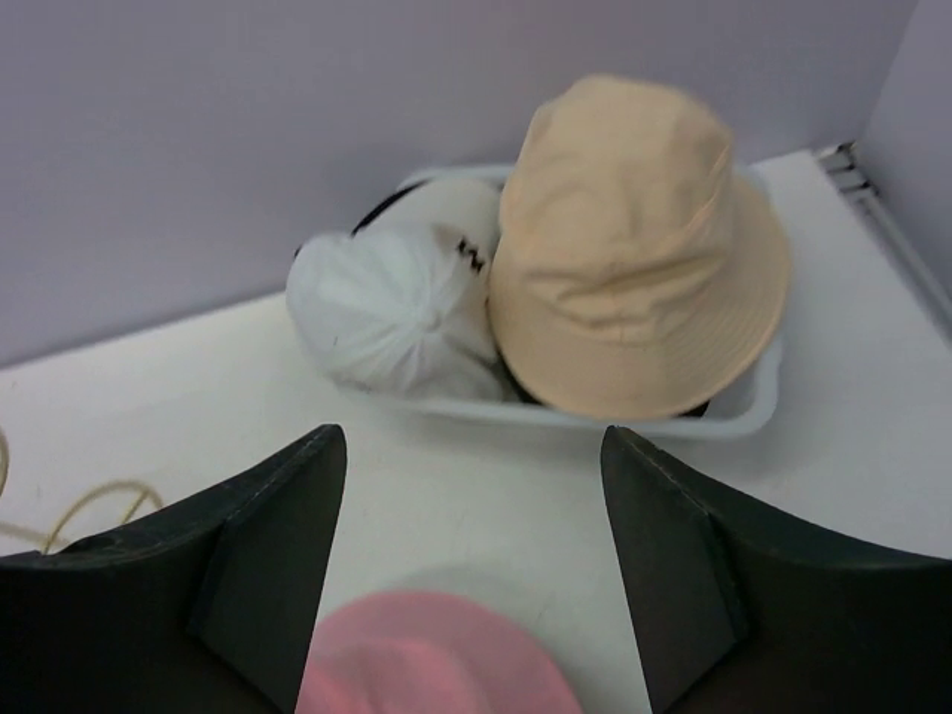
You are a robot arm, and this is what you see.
### Would shifting the pink hat @ (394, 653) to the right, in the camera's view, reduce its clearance from the tan hat @ (640, 281)?
yes

### Should a rope on the tan hat @ (640, 281) be pulled leftwards to centre it in the frame?
yes

